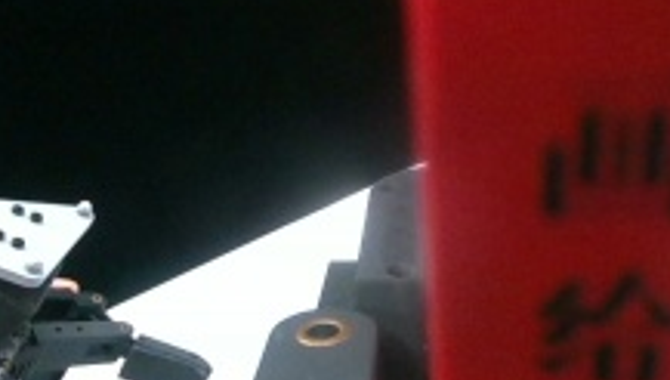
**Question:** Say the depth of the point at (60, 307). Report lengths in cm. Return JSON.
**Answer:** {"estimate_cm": 33.2}

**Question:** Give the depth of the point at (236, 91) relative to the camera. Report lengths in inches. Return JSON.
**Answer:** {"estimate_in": 47.7}

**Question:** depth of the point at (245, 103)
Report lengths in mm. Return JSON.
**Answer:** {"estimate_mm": 1227}

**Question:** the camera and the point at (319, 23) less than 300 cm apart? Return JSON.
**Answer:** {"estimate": true}

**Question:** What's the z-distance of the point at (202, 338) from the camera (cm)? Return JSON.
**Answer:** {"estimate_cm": 40.8}

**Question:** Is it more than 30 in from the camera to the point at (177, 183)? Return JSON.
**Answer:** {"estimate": true}

